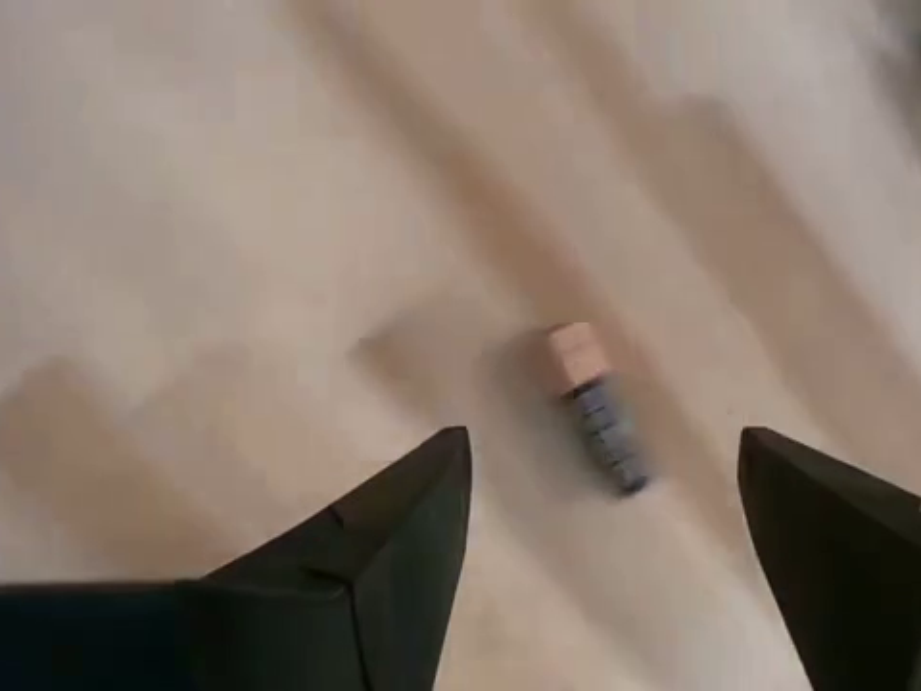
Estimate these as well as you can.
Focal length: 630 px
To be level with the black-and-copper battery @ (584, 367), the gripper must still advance 5.6 centimeters.
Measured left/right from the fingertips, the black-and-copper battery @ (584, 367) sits 0.3 centimeters left.
